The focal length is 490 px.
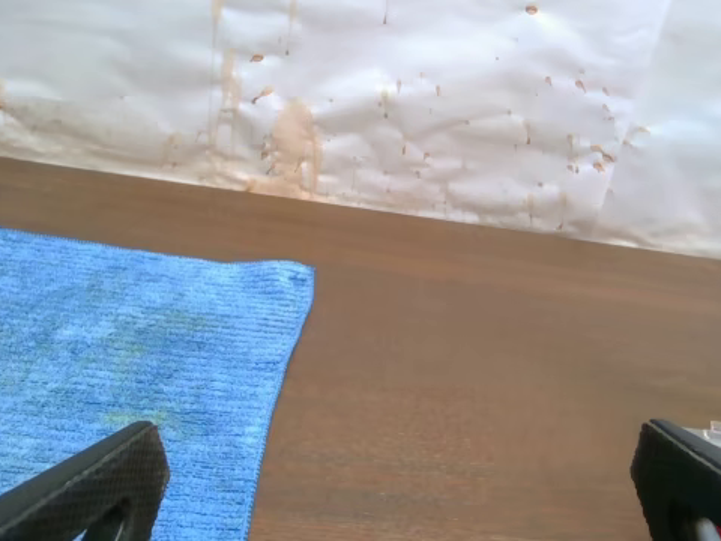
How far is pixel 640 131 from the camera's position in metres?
0.551

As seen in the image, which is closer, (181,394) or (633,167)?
(181,394)

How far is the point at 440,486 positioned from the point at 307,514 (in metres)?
0.079

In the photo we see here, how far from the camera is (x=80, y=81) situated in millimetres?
577

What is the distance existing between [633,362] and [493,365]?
130mm

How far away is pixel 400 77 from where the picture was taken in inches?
21.55

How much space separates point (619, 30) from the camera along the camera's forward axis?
508mm

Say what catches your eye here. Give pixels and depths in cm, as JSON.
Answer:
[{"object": "cloth", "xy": [83, 374], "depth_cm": 32.5}]

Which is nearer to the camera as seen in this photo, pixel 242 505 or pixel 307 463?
pixel 242 505

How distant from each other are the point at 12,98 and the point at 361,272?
1.549 feet

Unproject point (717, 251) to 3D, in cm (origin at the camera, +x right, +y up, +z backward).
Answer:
(47.0, 2.5, -61.1)

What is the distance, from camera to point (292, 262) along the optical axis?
0.456m

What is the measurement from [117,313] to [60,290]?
0.187ft

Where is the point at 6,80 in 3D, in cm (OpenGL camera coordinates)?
(-40.9, 22.0, -58.4)

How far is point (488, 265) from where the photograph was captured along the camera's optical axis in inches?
20.53

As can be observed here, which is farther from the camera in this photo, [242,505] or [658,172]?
[658,172]

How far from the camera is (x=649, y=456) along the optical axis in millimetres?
84

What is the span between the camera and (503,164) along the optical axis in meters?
0.581
